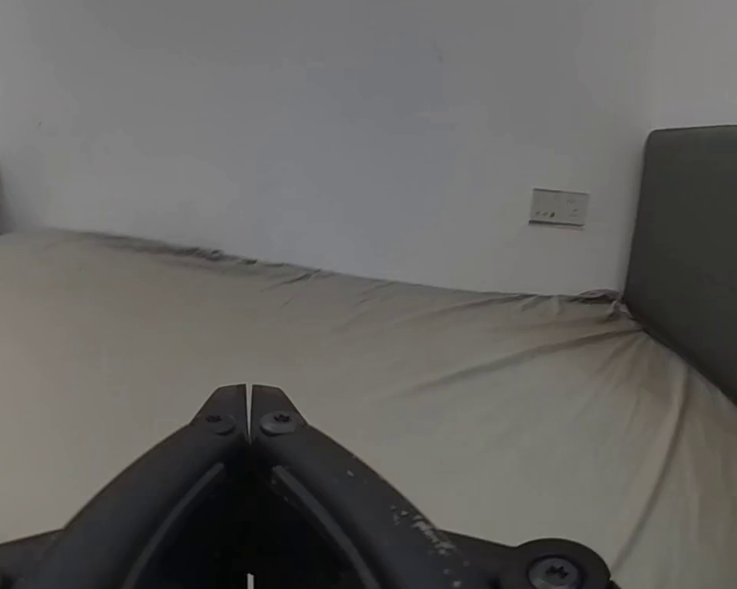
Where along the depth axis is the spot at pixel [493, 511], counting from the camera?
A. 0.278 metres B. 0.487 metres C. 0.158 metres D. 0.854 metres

B

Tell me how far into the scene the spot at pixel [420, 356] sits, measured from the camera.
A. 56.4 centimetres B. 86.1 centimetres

B

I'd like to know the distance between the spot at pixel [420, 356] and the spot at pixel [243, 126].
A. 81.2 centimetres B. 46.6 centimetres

A

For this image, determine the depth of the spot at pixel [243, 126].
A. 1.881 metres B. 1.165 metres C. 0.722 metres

B

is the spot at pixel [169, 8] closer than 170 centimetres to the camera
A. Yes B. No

A

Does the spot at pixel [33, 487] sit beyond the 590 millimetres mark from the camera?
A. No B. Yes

A

